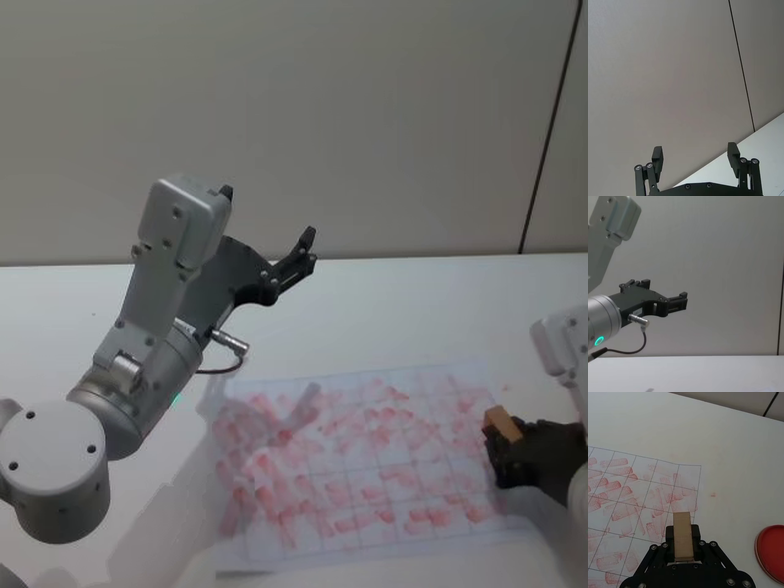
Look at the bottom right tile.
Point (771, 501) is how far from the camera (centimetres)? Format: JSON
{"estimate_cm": 23.6}
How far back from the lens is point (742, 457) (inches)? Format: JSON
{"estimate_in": 10.0}
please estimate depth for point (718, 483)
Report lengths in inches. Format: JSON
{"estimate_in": 9.3}
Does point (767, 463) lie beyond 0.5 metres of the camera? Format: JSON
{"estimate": false}
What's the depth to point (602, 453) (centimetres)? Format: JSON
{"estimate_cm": 23.2}
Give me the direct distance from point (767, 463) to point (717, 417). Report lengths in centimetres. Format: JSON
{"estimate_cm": 11.4}
